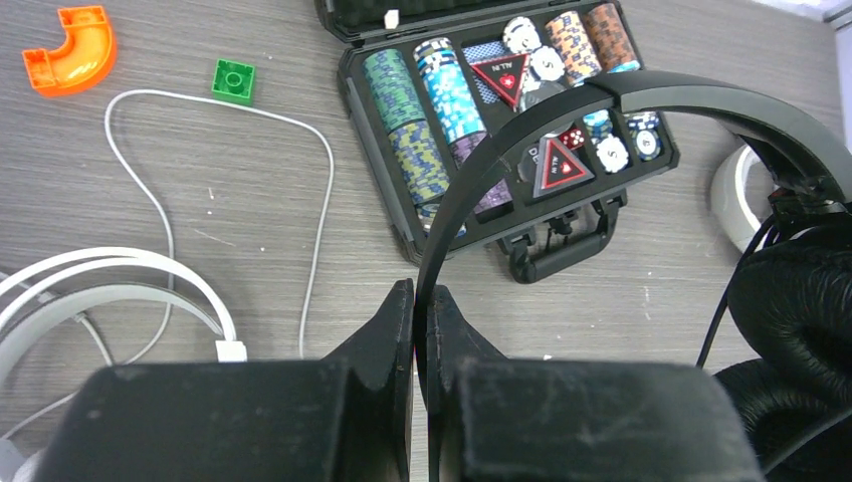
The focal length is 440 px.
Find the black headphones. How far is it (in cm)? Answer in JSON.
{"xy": [643, 90], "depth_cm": 9.7}
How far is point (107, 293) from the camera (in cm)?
31.9
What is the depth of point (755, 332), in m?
0.142
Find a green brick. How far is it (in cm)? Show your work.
Position in the image: (231, 81)
Edges: (213, 77), (255, 86)
Span in pixels = sqrt((255 - 213)**2 + (86 - 77)**2) = 43 px
True span ~ 3.7 cm
Distance from the camera = focal length * true span / span in pixels = 440 * 3.7 / 43 = 37.9 cm
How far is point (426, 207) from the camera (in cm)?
38.4
